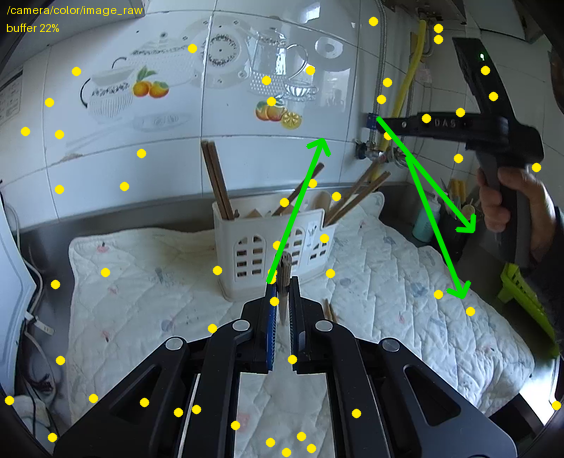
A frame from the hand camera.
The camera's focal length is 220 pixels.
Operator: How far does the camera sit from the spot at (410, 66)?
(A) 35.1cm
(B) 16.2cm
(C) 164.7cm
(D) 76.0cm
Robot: A
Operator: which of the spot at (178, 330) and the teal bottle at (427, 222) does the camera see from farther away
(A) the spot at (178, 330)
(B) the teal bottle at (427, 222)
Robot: B
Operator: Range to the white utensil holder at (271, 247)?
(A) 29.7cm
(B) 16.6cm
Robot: A
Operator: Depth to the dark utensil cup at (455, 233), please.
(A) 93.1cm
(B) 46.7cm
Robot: B
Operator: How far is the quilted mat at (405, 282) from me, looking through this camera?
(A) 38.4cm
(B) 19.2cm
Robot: A
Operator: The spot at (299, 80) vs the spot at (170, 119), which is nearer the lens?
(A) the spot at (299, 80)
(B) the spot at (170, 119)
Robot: B
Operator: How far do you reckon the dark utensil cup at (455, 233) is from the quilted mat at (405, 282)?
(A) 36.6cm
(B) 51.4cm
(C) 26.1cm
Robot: C
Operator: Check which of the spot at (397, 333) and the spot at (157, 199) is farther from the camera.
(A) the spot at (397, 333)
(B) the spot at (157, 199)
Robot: B
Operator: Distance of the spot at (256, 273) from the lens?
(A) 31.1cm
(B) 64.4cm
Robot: A
